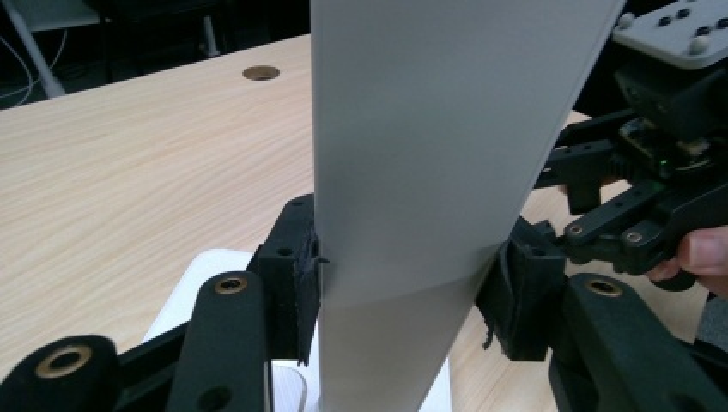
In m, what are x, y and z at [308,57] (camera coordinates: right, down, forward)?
(-0.081, -0.219, 0.547)

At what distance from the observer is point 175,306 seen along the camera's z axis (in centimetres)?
22.3

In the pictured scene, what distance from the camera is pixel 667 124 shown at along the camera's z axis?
0.543 ft

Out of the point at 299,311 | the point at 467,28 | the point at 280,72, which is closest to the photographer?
the point at 467,28

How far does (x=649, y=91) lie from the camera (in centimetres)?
16.0

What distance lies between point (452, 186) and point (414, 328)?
4.5cm

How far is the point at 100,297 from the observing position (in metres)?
0.24

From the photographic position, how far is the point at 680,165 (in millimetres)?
164

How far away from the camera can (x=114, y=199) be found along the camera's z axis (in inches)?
12.00

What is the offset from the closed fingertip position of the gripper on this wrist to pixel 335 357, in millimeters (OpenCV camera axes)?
(-18, 39, 2)

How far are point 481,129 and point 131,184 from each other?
34.0 centimetres

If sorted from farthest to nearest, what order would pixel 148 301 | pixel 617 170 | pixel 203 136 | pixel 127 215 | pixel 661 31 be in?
pixel 203 136 > pixel 127 215 > pixel 148 301 > pixel 617 170 > pixel 661 31

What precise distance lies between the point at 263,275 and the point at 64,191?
1.090 feet

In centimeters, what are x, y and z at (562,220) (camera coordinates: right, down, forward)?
(17.2, 1.2, 32.0)

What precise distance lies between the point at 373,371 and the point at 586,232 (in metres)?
0.12

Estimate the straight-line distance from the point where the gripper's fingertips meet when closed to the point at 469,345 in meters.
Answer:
0.15

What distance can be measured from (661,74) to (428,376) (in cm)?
16.0

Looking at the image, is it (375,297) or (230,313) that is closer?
(230,313)

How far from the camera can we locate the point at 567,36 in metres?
0.05

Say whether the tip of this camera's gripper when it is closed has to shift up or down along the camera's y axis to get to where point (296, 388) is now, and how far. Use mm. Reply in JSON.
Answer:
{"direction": "down", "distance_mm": 88}

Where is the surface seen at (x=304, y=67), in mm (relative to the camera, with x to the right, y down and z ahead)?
(-82, -193, 519)

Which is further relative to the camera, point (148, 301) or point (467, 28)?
point (148, 301)

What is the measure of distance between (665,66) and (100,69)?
7.302ft

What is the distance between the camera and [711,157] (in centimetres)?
16.2

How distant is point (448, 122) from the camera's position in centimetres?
6.0

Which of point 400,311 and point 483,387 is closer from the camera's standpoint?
point 400,311

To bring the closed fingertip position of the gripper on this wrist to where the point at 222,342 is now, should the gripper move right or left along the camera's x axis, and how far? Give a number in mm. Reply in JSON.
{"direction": "left", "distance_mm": 30}
